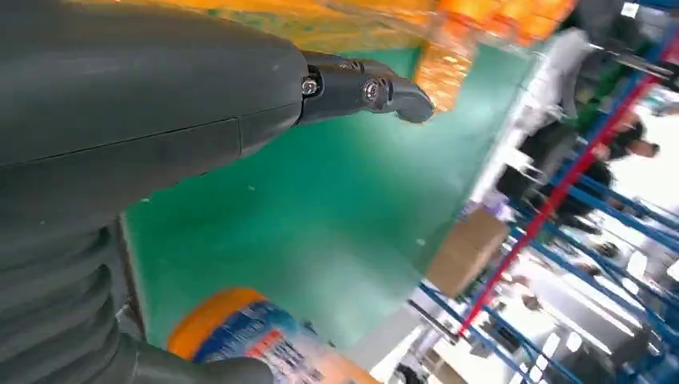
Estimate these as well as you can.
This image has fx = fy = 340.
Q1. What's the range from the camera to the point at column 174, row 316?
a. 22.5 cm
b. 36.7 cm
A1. b.

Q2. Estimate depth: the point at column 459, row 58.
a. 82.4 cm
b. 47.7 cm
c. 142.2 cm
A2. b.

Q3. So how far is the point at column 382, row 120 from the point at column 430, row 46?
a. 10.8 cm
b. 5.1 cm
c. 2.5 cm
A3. a.

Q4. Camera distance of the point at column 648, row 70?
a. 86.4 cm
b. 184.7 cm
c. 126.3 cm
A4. b.

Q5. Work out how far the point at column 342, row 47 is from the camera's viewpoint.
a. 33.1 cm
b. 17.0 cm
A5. a.

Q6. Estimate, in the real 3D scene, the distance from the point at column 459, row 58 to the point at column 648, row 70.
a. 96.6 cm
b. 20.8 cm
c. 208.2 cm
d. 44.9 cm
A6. c.

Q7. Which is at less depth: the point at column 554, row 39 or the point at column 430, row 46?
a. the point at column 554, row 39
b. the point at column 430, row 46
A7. b.

